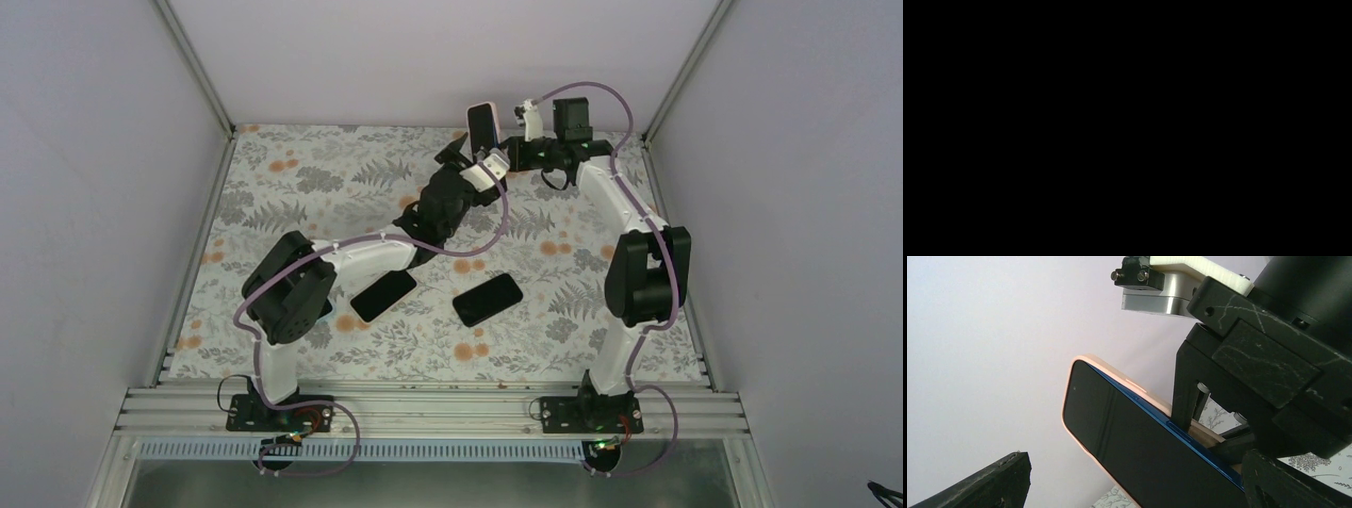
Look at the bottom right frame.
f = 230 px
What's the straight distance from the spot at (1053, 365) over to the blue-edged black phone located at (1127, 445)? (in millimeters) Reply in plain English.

A string stretched from the spot at (1053, 365) to the blue-edged black phone located at (1127, 445) would measure 273 mm.

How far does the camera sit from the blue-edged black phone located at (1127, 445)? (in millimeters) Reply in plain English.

Relative to the camera, the blue-edged black phone located at (1127, 445) sits at a depth of 150 mm.

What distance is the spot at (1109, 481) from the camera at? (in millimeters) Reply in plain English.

The spot at (1109, 481) is at a depth of 475 mm.

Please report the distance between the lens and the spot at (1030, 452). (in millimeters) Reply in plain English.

From the lens, the spot at (1030, 452) is about 399 mm away.

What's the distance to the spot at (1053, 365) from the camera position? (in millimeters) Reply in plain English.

From the viewpoint of this photo, the spot at (1053, 365) is 381 mm away.

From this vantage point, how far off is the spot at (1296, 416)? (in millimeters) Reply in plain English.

The distance between the lens and the spot at (1296, 416) is 71 mm.

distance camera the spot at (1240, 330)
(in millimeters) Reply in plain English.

In camera coordinates, the spot at (1240, 330) has a depth of 71 mm.

